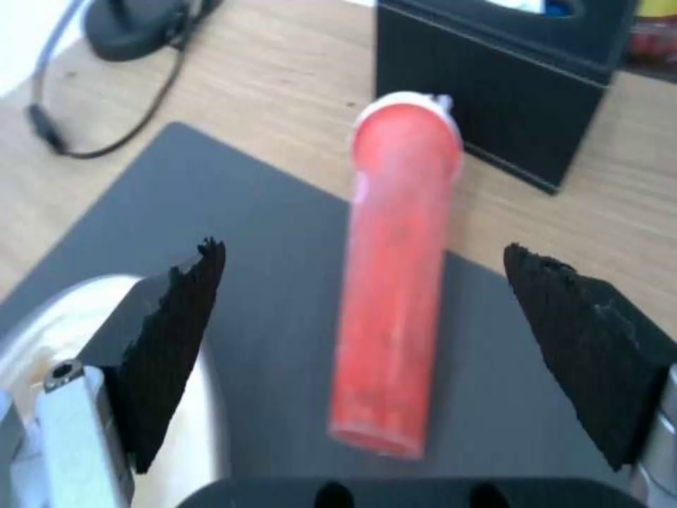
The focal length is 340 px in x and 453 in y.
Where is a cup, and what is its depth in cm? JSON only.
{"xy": [394, 283], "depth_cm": 21.2}
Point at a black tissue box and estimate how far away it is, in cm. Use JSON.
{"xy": [508, 85], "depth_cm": 28.8}
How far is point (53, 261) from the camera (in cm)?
30.9
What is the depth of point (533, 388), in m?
0.240
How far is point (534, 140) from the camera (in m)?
0.301
